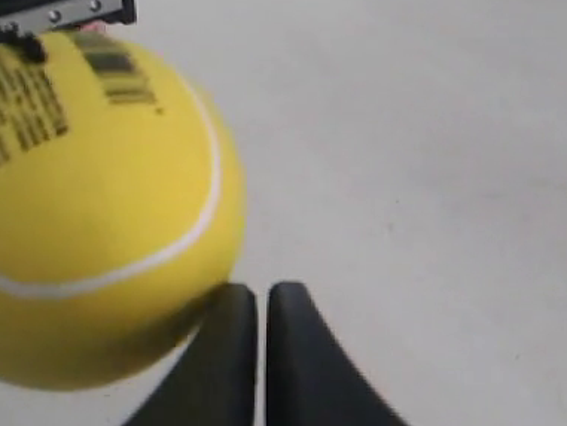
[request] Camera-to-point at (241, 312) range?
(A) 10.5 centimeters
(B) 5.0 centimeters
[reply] (A) 10.5 centimeters
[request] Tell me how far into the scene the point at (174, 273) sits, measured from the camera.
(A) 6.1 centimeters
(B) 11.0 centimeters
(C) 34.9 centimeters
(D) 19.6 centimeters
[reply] (B) 11.0 centimeters
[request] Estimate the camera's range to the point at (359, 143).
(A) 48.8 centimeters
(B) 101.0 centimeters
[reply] (A) 48.8 centimeters
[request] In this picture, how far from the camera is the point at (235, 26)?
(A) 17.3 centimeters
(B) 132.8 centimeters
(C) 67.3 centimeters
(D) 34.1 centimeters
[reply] (C) 67.3 centimeters
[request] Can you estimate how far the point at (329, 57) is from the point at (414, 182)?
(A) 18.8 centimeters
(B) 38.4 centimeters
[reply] (A) 18.8 centimeters
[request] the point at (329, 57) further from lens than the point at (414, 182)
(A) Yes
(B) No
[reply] (A) Yes
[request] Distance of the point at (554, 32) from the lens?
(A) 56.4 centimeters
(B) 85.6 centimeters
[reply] (A) 56.4 centimeters
